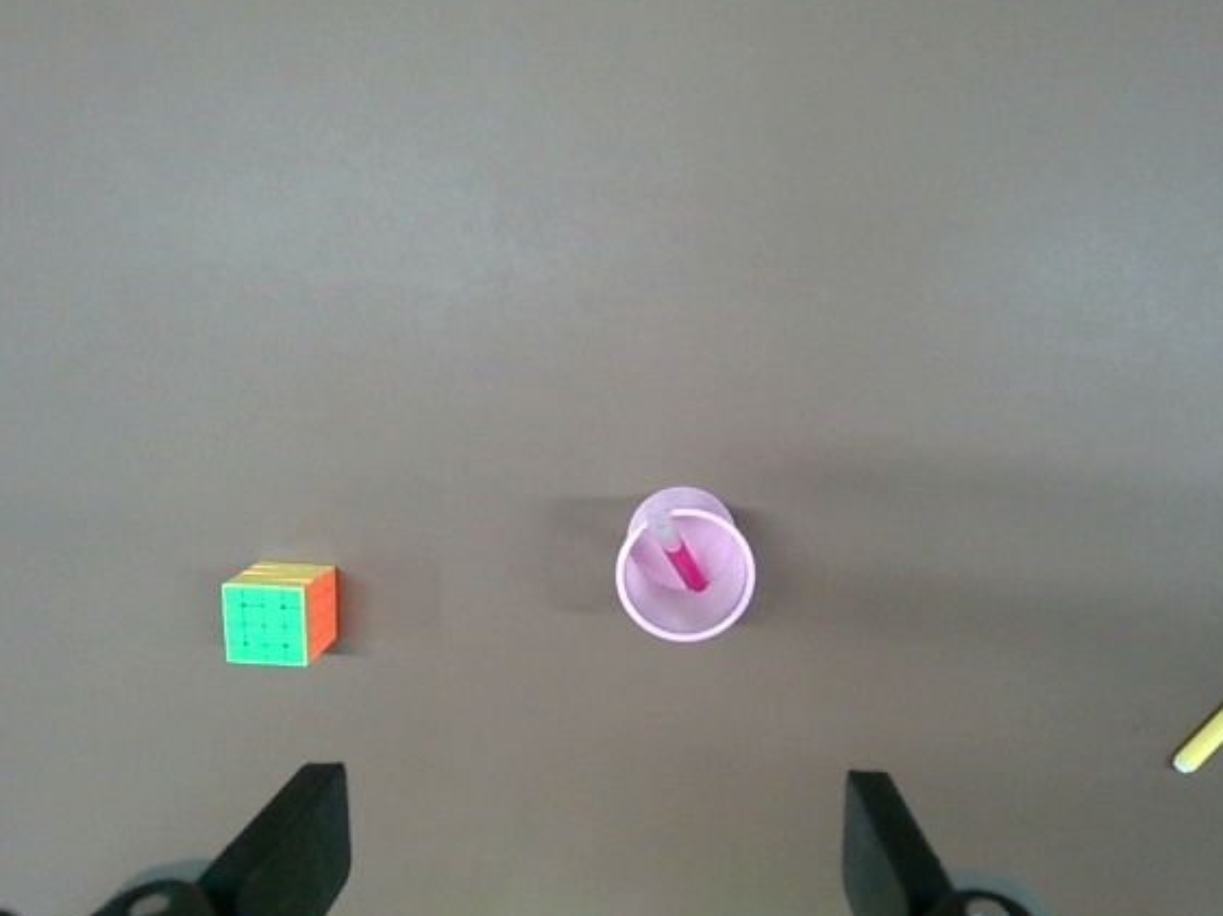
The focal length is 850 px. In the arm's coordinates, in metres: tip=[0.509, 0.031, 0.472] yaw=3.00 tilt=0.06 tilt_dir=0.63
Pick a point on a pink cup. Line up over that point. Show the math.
Pink cup: at (730, 595)
Going straight down, the gripper lands at: (659, 522)
Error right in the image ~ 0.047 m
Error up in the image ~ -0.051 m
Image right, in the arm's axes = (cos(yaw), sin(yaw)) = (cos(3.00), sin(3.00)) = (-0.990, 0.141)
Image up, in the arm's axes = (-sin(yaw), cos(yaw)) = (-0.141, -0.990)
Move = error right * image right + error up * image up = 0.047 * (-0.990, 0.141) + (-0.051) * (-0.141, -0.990) = (-0.039, 0.057) m
New position = tip + move = (0.509, 0.031) + (-0.039, 0.057) = (0.470, 0.088) m
Length of the move = sqrt((-0.039)**2 + 0.057**2) = 0.069 m
Lined up to begin with (within 0.02 m)? 0.069 >= 0.02, so no
